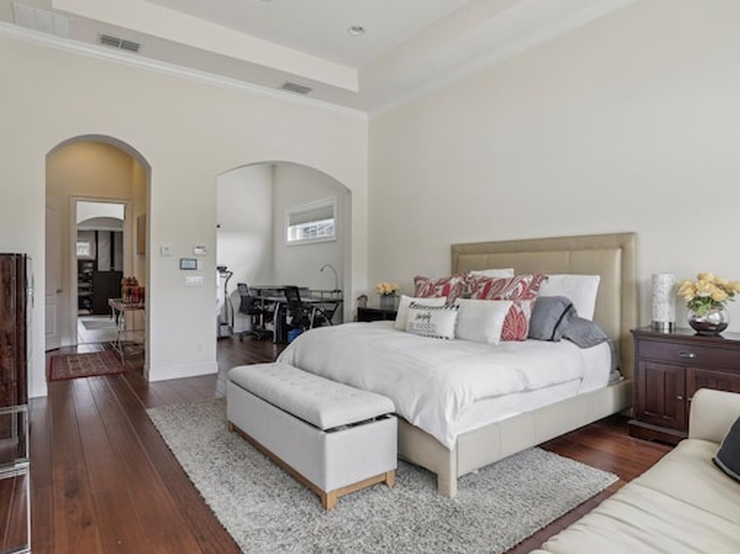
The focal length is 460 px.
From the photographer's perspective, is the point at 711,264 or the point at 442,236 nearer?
the point at 711,264

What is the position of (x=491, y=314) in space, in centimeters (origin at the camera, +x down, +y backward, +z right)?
(28, -337, 89)

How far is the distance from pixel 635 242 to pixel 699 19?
5.47 feet

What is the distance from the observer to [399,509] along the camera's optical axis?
2.30 metres

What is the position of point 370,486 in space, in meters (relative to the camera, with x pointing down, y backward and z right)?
(1.16, -2.53, 0.00)

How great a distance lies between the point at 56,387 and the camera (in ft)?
15.2

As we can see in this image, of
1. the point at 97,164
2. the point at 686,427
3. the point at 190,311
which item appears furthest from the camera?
the point at 97,164

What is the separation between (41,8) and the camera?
3898 millimetres

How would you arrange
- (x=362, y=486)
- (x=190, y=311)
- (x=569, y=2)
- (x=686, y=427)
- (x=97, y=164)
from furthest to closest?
(x=97, y=164) > (x=190, y=311) > (x=569, y=2) > (x=686, y=427) > (x=362, y=486)

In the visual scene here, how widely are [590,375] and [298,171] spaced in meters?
6.94

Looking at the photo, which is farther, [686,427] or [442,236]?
[442,236]

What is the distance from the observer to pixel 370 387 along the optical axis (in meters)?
2.79

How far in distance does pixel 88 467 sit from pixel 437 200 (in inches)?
169

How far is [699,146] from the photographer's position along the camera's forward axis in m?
3.38

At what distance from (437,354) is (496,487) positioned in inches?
31.6

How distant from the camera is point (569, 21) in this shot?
4122mm

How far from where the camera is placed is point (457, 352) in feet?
9.53

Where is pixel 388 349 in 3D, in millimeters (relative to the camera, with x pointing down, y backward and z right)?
(478, -3013, 125)

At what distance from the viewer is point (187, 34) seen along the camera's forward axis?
4515 millimetres

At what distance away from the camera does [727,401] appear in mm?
2060

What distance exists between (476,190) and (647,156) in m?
1.74

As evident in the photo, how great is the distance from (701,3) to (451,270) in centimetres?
310

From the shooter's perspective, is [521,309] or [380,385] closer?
[380,385]
